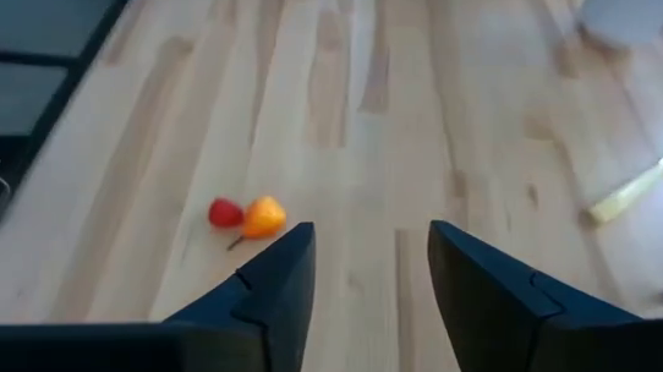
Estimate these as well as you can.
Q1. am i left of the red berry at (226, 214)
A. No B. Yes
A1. A

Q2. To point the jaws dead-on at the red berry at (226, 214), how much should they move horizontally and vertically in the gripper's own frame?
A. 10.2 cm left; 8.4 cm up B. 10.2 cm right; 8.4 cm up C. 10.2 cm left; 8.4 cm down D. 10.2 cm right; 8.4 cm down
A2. C

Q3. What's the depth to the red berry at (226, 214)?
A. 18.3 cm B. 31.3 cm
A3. B

